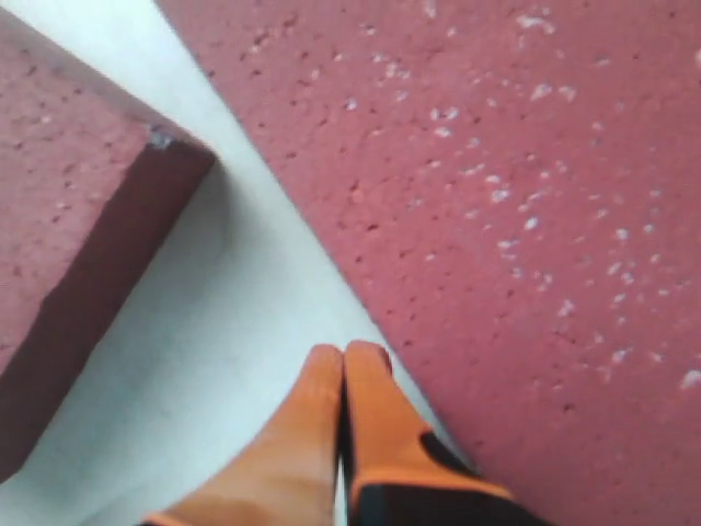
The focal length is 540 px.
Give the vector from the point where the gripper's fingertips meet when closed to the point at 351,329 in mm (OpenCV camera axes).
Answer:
(1, -4, 45)

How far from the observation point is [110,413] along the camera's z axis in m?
0.172

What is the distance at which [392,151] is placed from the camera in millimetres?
158

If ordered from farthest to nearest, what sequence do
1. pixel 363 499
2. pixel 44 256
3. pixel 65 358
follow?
pixel 65 358 → pixel 44 256 → pixel 363 499

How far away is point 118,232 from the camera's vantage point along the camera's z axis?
5.24 inches

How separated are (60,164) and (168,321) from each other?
6.7cm

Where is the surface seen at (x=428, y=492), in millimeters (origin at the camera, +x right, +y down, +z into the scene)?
(10, 30, 65)

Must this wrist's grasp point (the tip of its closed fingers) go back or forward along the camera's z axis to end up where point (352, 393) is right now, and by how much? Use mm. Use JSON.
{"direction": "back", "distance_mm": 28}

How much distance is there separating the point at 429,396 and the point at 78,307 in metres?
0.099

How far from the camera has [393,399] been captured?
0.297ft

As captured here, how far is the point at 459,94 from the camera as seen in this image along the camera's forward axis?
15.7cm

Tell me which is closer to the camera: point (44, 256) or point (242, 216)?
point (44, 256)

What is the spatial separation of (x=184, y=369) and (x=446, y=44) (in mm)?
126

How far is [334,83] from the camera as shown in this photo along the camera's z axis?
158 mm

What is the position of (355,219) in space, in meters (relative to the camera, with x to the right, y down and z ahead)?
(0.002, -0.006, 0.159)

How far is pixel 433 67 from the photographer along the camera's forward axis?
156mm

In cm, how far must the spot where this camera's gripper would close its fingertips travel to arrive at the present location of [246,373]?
5.8

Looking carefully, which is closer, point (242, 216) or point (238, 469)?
point (238, 469)

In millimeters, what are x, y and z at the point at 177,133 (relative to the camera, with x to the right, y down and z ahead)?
(-46, -28, 145)

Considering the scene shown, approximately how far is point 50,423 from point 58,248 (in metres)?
0.086

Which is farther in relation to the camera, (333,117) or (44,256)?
(333,117)

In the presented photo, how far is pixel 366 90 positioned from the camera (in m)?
0.158

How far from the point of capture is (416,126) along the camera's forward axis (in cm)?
15.8

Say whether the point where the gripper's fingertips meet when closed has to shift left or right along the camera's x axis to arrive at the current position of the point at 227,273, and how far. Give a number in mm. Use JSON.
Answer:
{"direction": "left", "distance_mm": 37}

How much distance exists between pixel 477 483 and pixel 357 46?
0.409ft

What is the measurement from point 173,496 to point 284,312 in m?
0.069

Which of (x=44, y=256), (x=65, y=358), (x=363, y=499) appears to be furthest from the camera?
(x=65, y=358)
